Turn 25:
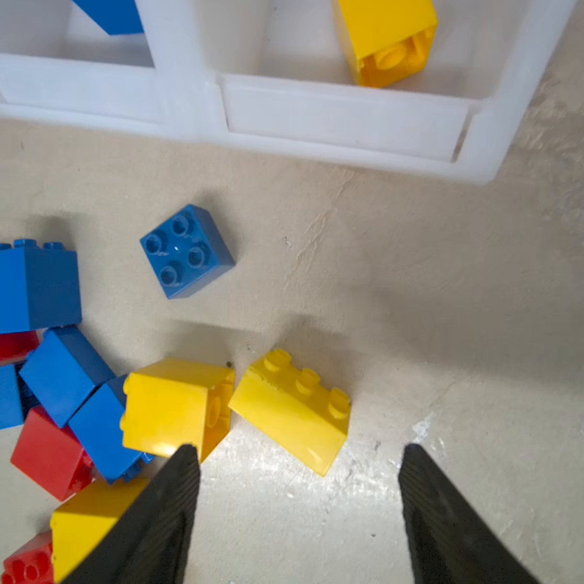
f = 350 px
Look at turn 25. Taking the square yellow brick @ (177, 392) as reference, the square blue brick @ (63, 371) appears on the left side in the photo.
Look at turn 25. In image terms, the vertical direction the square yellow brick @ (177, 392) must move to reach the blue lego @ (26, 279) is up.
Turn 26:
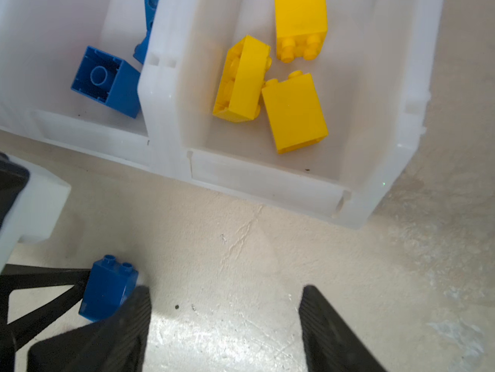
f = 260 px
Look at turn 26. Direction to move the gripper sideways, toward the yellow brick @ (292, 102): right.
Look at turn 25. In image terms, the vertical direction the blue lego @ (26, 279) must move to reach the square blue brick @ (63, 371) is down.
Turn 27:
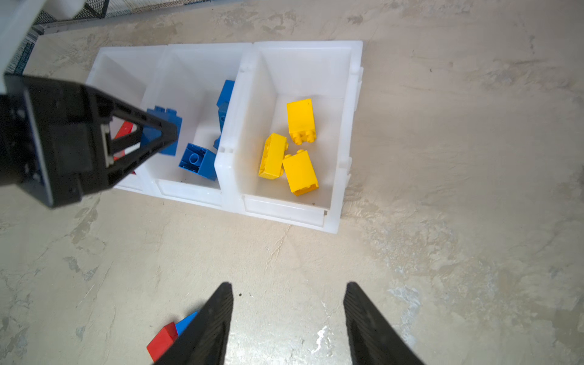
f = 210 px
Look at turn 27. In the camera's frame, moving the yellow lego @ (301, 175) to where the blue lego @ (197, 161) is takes 132mm left, 17mm up and 28mm forward.
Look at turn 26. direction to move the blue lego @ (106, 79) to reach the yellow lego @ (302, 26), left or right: right
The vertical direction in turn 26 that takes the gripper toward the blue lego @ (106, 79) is up.
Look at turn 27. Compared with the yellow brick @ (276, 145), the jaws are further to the right in the image.
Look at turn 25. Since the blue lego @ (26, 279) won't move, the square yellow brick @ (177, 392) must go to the left in the image to meet it.
